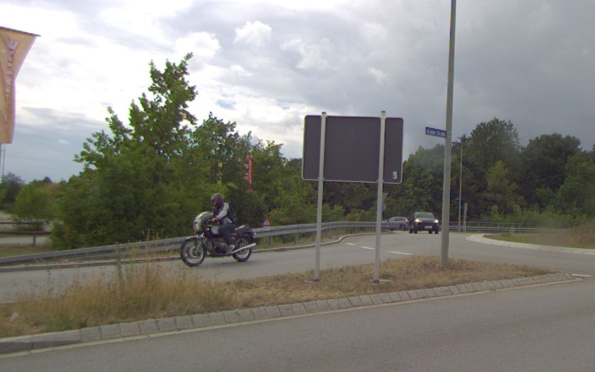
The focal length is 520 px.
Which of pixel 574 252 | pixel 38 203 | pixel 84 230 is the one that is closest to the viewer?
pixel 574 252

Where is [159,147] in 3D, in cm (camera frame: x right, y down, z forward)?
(-729, -200, 2947)

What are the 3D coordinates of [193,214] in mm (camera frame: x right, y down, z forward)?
(-6184, 1699, 33015)

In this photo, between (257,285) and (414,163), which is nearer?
(257,285)

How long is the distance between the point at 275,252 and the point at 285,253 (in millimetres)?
483

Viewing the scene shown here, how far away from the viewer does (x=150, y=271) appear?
6989 mm

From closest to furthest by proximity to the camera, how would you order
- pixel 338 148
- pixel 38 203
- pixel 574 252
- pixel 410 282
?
pixel 410 282 → pixel 338 148 → pixel 574 252 → pixel 38 203

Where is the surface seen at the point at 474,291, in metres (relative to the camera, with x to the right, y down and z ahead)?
(2.79, 1.60, 7.86)

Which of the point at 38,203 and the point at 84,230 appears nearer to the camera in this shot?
the point at 84,230

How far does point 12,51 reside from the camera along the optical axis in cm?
1994

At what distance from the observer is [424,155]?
68.1 meters

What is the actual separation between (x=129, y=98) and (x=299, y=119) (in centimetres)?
1917

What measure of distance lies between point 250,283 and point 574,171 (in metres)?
55.7

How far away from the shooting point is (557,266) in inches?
408

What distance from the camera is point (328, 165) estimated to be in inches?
355

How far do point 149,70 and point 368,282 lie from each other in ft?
80.4

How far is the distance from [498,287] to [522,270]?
1.58 m

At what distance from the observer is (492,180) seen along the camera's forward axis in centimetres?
6683

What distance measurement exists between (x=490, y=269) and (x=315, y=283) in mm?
3548

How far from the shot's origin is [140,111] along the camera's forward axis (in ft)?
94.9

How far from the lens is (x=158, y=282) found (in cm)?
671

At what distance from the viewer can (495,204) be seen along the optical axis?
64.0m

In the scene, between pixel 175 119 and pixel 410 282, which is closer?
pixel 410 282
